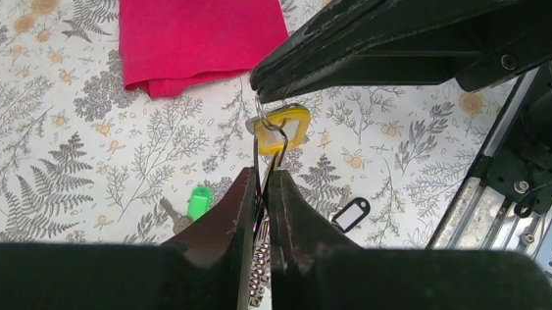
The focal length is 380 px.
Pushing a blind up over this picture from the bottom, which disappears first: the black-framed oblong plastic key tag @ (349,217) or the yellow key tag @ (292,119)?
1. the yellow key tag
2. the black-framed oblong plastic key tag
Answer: 2
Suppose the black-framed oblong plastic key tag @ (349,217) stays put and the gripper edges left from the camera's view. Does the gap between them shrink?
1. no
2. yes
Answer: 1
